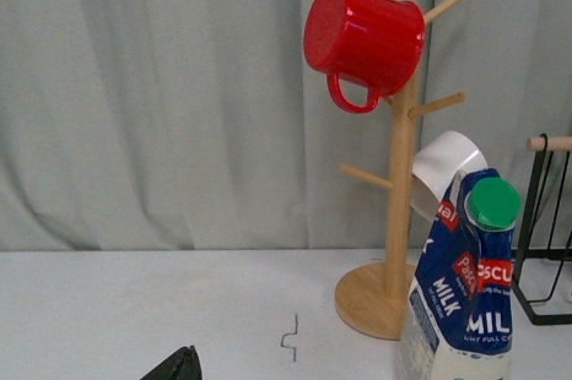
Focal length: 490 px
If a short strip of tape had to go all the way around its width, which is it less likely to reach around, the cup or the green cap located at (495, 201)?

The cup

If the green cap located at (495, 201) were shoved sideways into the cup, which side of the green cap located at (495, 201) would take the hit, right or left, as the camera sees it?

Left

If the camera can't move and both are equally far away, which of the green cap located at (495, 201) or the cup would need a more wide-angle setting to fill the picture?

The cup

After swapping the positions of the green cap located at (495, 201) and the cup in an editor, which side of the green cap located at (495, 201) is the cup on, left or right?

Right

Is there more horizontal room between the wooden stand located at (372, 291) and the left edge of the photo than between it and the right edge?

Yes

